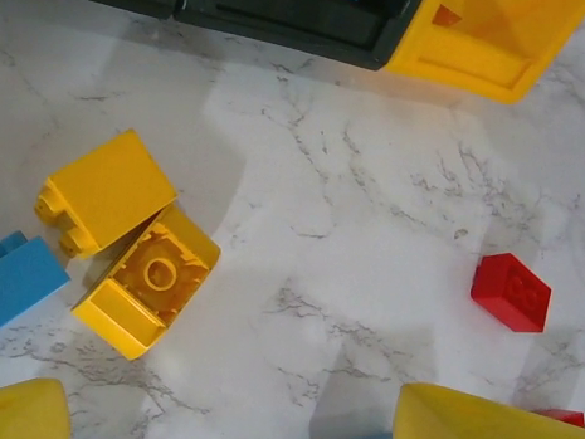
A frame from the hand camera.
Would the yellow lego seen at (112, 189) lead if the red lego seen at (510, 292) and the yellow lego seen at (112, 189) got reeled in toward the camera together? yes
If the robot turned its wrist camera as little as possible so that the yellow lego seen at (112, 189) ended up dead centre, would it turn left or right? left
Would the NumPy slice img[:, img.shape[1] // 2:] include the yellow lego seen at (112, 189)? no
Is nudging the red lego seen at (510, 292) to the right in the camera frame the way to close the gap between it and the gripper? no
Which of the yellow lego seen at (112, 189) or the red lego seen at (510, 292) could the wrist camera touch with a longer straight move? the red lego
